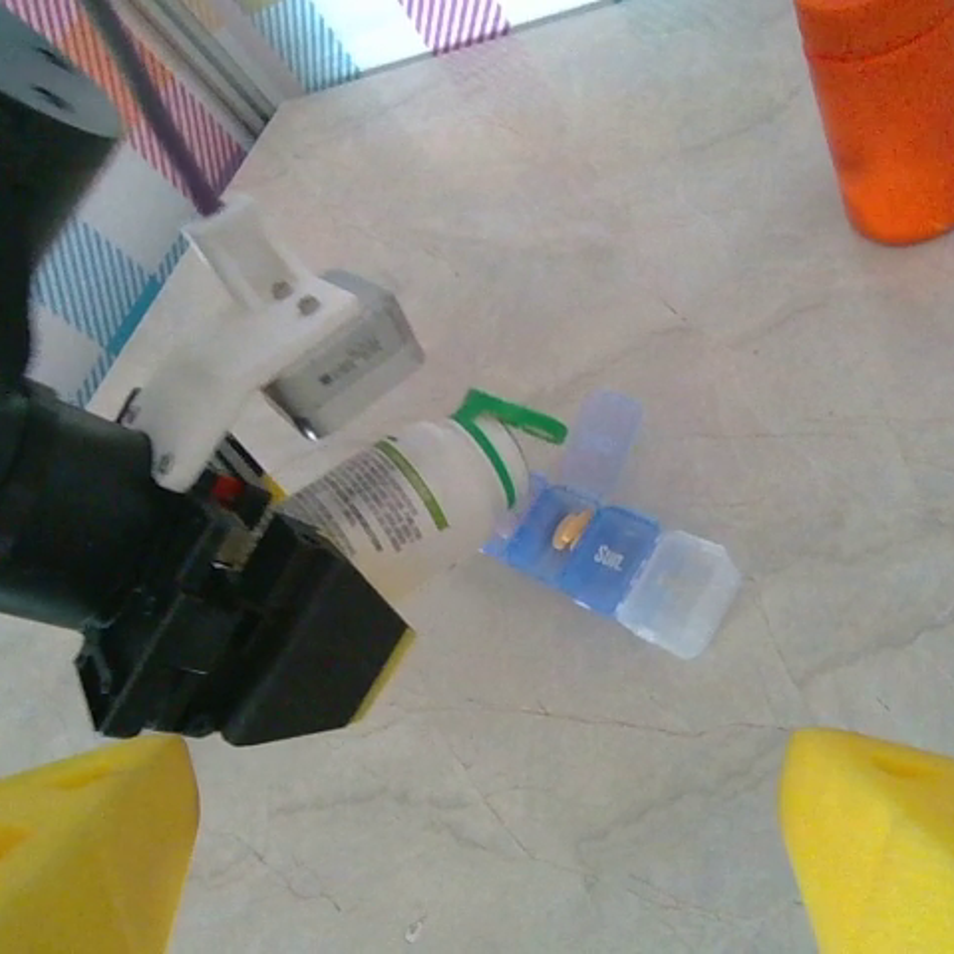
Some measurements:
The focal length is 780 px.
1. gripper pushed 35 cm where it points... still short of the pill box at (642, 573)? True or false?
false
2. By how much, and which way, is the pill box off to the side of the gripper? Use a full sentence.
Centering the tool tip on the pill box calls for a sideways translation of 5.9 cm to the right.
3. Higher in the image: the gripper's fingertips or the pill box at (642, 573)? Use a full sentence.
In the image, the pill box at (642, 573) appears higher than the gripper's fingertips.
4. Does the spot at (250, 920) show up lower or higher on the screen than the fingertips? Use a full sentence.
In the 2D image, the spot at (250, 920) appears lower than the fingertips.
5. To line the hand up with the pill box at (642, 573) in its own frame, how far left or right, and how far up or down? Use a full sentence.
The alignment correction needed for the pill box at (642, 573) in the gripper's own frame is 5.9 cm to the right and 8.3 cm down.
